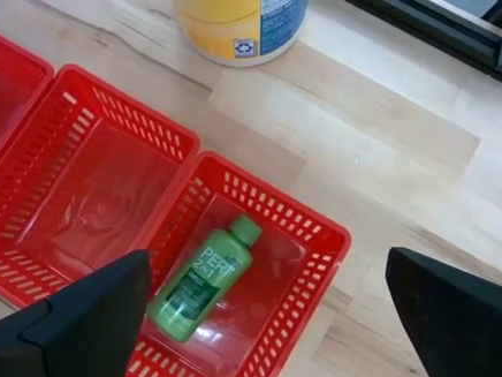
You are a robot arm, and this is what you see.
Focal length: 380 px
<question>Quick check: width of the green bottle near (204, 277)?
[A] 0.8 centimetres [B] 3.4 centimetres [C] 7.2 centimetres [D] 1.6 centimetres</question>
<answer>B</answer>
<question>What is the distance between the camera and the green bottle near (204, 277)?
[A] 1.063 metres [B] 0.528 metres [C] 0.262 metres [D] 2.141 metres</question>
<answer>C</answer>
